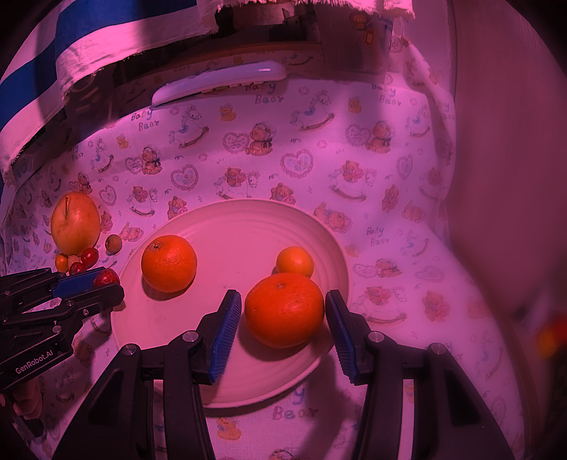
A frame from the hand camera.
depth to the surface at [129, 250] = 21.8 cm.
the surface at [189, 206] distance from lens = 24.9 cm.
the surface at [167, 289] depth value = 15.3 cm.
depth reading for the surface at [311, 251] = 18.8 cm.
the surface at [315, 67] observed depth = 23.4 cm.
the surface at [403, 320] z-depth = 15.0 cm.
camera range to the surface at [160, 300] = 16.1 cm.
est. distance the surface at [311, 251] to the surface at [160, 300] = 13.9 cm.
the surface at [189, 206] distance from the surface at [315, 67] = 25.7 cm.
